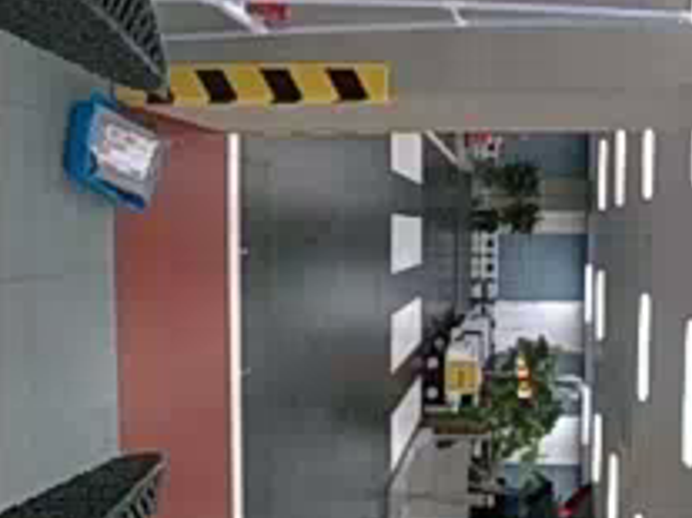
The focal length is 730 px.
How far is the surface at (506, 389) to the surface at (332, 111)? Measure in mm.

Somewhere around 7640 millimetres.

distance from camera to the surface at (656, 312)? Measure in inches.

Somewhere near 295 inches.

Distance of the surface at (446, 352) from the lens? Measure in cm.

Roughly 947 centimetres.

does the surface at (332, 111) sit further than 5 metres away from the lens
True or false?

false

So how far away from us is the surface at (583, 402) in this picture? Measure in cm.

It's roughly 1171 centimetres from the lens.

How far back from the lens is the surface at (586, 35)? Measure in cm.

Around 186 centimetres.

